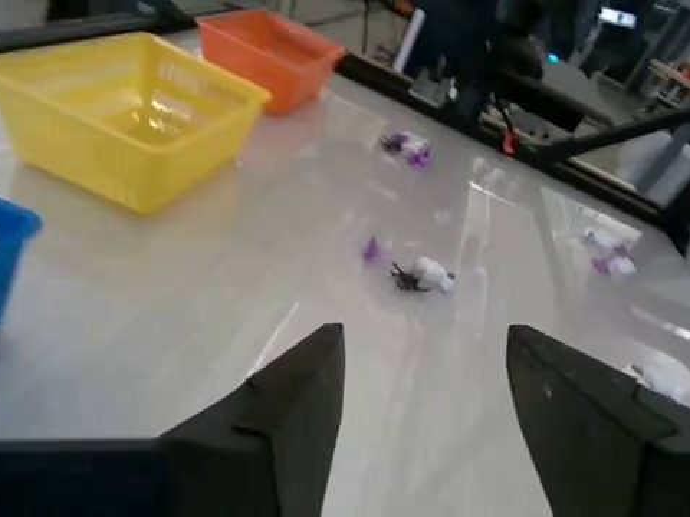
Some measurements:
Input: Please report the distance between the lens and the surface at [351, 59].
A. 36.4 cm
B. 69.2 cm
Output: B
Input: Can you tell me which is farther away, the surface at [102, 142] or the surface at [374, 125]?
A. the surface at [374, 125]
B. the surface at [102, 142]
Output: A
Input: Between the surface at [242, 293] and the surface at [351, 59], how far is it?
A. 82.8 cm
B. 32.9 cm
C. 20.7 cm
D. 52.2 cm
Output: D
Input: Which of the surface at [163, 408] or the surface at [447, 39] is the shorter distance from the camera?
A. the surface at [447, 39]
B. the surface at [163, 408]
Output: B
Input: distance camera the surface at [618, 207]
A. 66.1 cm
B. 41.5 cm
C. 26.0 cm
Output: A
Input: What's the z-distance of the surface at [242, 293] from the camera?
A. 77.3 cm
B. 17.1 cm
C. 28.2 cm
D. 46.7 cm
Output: C
